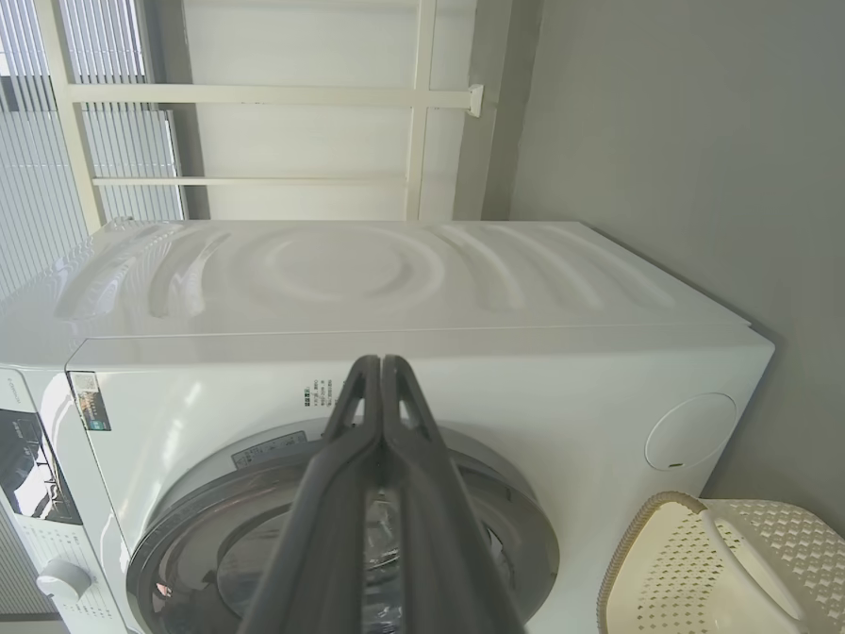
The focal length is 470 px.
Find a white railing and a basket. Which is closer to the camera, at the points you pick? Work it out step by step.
White railing: at (74, 94), depth ≈ 94.0 cm
Basket: at (715, 592), depth ≈ 49.1 cm
Depths: 49.1 < 94.0
Answer: basket
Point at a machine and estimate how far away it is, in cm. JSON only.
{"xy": [145, 377], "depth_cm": 38.5}
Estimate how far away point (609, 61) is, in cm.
72.8
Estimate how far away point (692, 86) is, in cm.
55.6
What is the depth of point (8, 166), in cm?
108.1
